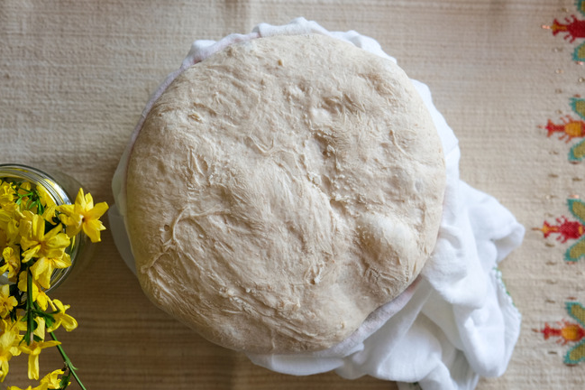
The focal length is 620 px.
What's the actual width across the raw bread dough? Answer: About 8.9 inches across.
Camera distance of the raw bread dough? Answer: About 16.2 inches from the camera.
